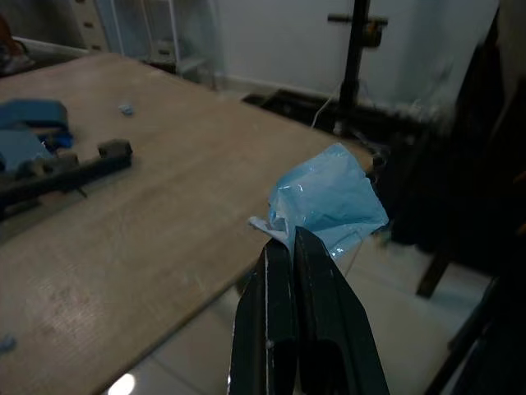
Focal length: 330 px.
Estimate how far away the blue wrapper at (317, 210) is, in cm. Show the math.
Actual size ≈ 3.8 cm
Edges: (289, 171), (347, 252)
Apparent size = √((347 − 289)² + (252 − 171)²) = 100 px
Distance from the camera = focal length × actual size ÷ apparent size = 330 × 3.8 ÷ 100 = 12.5 cm
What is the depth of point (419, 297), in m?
1.020
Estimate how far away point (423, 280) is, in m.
1.016
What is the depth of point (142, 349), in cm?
20.0
